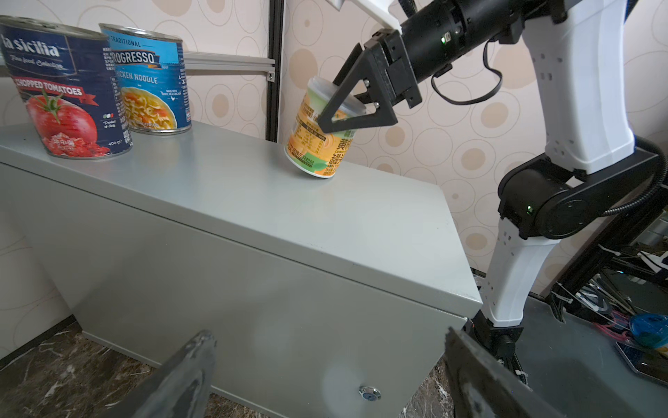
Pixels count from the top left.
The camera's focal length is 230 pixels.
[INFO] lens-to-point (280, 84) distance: 794 millimeters
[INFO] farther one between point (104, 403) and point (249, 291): Point (104, 403)
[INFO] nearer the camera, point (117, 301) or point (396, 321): Point (396, 321)
